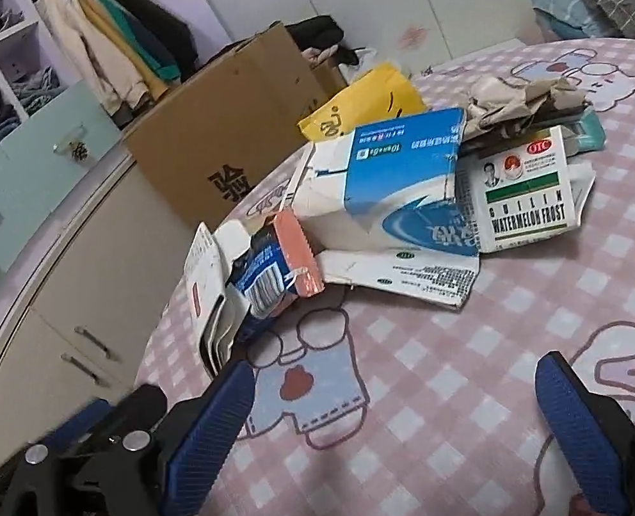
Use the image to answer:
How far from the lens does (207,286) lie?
21.2 centimetres

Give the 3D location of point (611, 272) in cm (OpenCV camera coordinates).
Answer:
(12.1, 0.7, 13.1)

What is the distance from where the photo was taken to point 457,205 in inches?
6.12

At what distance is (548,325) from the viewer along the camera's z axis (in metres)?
0.135

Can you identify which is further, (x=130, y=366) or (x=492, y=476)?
(x=130, y=366)

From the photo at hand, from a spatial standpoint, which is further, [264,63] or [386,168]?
[264,63]

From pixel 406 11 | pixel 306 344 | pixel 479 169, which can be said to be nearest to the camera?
pixel 479 169

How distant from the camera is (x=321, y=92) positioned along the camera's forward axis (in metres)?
1.065

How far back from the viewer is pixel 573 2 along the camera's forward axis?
0.855 meters

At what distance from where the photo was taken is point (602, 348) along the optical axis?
115mm

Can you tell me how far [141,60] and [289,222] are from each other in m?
1.114

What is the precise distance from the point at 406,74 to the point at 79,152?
3.687 ft

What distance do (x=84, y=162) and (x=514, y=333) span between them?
1.107m

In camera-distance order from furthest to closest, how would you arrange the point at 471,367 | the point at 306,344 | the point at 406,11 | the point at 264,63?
the point at 406,11 > the point at 264,63 > the point at 306,344 > the point at 471,367

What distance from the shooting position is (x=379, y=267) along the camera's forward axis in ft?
0.642

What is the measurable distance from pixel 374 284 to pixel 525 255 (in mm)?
73

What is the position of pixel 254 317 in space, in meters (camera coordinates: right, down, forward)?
(-0.034, 0.031, 0.210)

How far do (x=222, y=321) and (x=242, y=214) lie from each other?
0.199m

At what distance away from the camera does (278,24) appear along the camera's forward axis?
93.6cm

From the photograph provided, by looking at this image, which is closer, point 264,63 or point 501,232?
point 501,232

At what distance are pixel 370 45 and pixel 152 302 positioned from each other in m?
1.138

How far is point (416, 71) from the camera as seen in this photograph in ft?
4.429

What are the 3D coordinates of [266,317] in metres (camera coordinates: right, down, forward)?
(-0.028, 0.032, 0.212)
